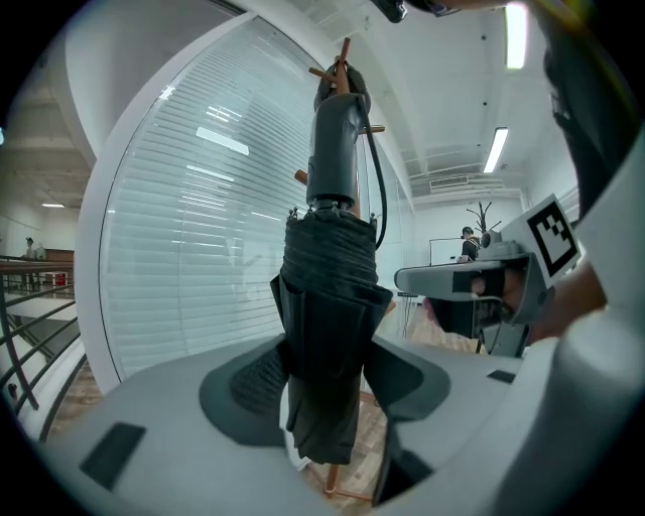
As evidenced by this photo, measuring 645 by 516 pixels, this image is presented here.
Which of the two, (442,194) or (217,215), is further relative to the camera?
(442,194)

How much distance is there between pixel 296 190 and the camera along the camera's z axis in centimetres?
47.3

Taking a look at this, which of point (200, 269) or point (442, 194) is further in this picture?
point (442, 194)

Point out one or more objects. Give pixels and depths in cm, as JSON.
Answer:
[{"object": "folded black umbrella", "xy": [323, 303], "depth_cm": 7.9}]

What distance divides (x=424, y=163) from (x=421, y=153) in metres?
0.290

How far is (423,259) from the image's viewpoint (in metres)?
3.262

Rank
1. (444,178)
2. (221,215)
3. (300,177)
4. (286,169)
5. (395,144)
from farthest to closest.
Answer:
(444,178), (395,144), (286,169), (221,215), (300,177)

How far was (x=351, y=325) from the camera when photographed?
0.080 metres

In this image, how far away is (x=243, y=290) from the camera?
0.334 meters

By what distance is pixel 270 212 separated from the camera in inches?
15.62

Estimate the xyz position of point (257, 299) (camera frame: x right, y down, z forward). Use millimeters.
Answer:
(-169, 106, 364)

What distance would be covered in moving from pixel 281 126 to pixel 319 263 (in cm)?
57.5

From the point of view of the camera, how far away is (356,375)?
0.091 m

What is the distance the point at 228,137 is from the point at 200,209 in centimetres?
20.3

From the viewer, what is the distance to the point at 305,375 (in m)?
0.087

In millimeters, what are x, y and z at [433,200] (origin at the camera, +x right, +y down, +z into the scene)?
(2577, -1373, 2975)

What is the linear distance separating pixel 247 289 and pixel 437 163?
149.64 inches

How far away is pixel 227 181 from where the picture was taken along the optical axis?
29.8cm
